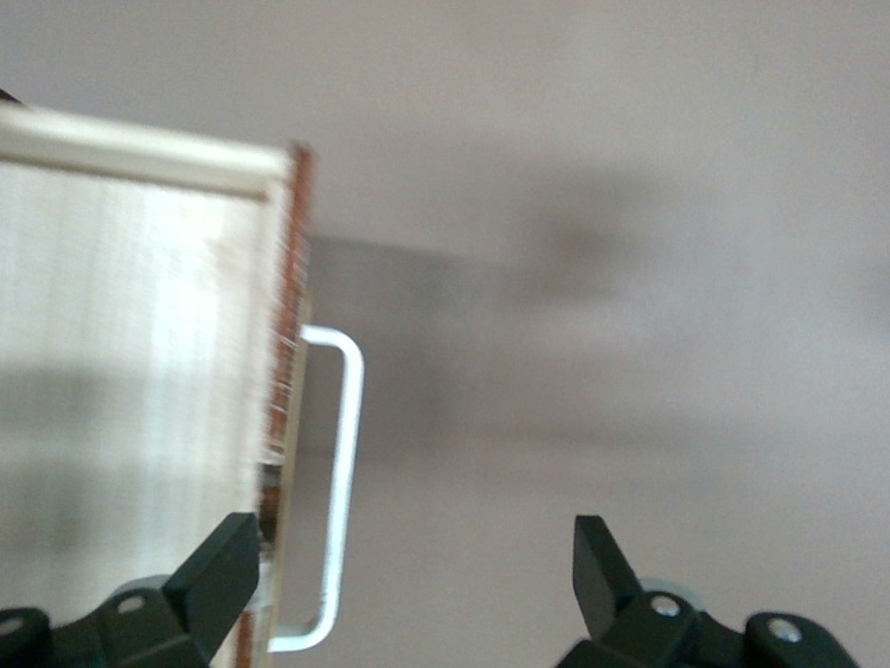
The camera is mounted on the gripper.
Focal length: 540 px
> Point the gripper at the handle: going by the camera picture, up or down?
Down.
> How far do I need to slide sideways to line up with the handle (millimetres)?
69 mm left.
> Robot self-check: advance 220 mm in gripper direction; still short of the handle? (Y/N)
N.
